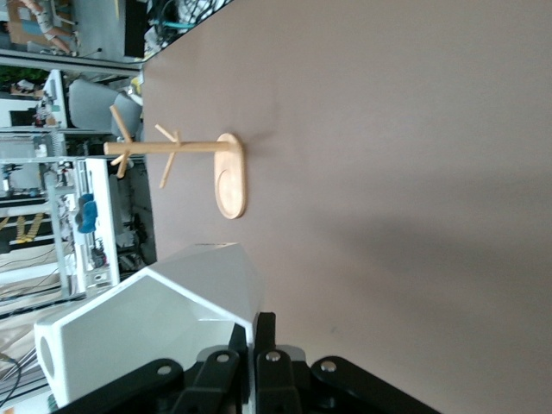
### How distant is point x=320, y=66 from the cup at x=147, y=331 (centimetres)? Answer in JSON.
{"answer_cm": 52.6}

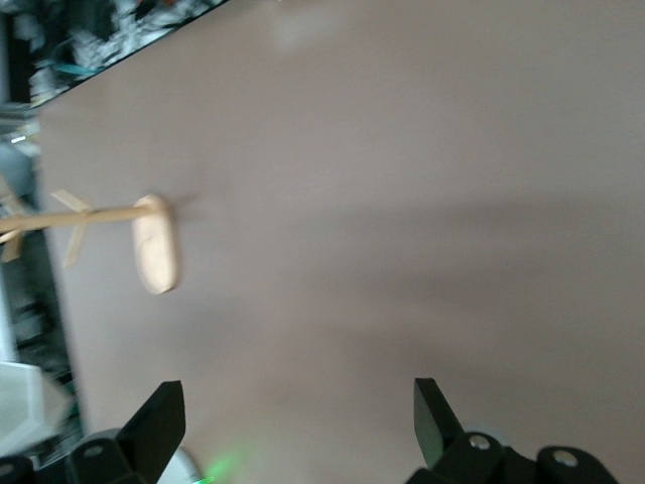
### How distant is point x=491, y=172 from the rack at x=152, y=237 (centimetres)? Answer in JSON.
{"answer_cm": 72.8}

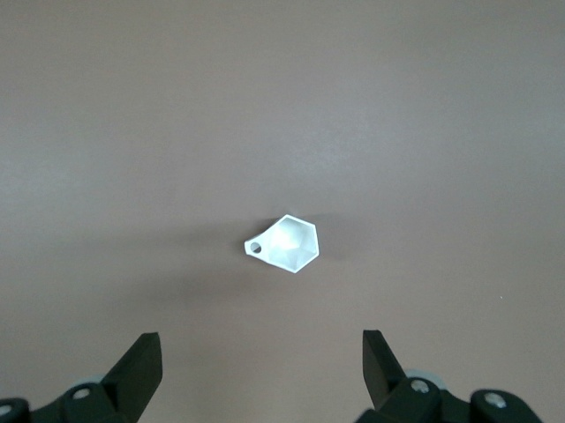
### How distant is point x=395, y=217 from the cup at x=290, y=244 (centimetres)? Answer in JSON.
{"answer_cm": 19.0}

